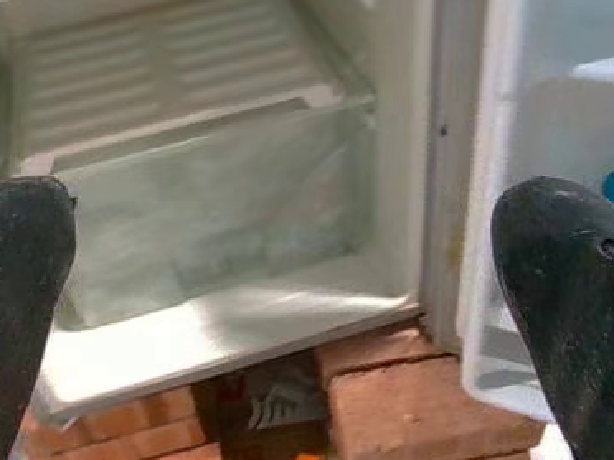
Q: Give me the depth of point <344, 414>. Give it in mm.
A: 711 mm.
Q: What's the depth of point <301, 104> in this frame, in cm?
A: 62.8 cm.
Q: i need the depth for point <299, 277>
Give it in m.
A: 0.768 m.
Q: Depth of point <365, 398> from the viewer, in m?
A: 0.720 m.
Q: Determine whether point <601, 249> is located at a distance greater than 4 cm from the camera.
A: Yes.
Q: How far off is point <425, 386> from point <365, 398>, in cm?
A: 6.3 cm.
